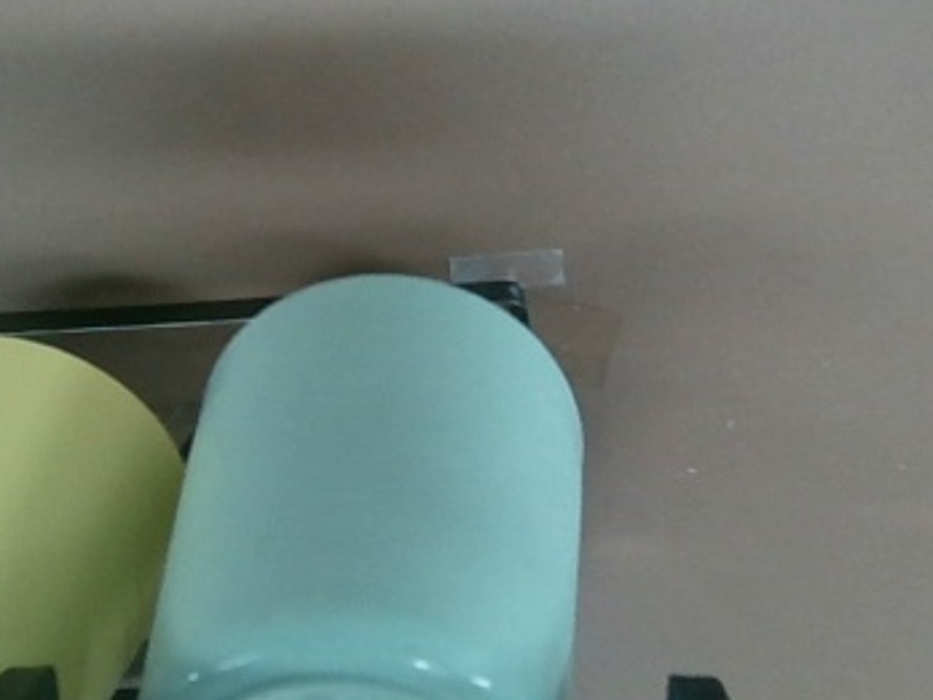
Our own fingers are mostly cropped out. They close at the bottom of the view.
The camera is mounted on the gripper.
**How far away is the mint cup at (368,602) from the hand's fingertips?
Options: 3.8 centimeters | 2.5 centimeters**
3.8 centimeters

